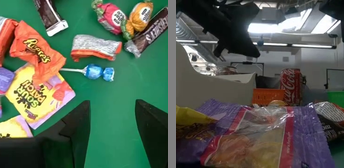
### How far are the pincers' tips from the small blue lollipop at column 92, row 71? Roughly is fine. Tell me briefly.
Approximately 10 centimetres.

